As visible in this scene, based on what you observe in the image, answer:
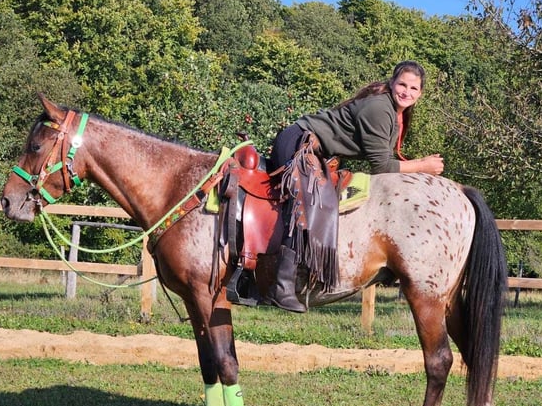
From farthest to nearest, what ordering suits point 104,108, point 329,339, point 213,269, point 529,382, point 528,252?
point 104,108
point 528,252
point 329,339
point 529,382
point 213,269

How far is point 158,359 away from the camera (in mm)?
10145

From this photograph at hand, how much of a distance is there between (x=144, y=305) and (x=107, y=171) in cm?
631

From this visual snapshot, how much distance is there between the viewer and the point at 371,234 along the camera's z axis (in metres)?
5.87

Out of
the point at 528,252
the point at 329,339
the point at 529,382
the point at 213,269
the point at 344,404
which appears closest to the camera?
the point at 213,269

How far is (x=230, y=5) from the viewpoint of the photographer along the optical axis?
172 feet

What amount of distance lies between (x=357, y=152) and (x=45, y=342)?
6.14 meters

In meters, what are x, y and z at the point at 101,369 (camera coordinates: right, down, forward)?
(-1.93, 1.90, 9.20)

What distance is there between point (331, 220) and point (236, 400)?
4.78 ft

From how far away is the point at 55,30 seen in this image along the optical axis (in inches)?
1525

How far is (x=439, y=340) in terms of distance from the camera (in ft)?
19.1

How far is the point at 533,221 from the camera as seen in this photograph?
11.4 metres

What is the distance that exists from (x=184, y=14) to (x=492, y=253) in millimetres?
37257

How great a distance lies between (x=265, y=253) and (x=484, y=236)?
1648 mm

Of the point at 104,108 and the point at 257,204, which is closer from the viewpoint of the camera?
the point at 257,204

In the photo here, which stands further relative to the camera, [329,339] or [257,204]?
[329,339]

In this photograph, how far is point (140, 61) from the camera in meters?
37.9

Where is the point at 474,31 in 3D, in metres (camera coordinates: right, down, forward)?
(4.23, -3.56, 17.03)

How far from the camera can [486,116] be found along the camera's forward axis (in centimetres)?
1663

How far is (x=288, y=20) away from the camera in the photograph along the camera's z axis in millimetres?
57783

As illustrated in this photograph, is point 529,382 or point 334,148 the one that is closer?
point 334,148

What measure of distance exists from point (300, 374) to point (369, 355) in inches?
52.2

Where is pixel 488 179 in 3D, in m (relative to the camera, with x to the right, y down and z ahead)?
(4.58, -0.49, 17.14)
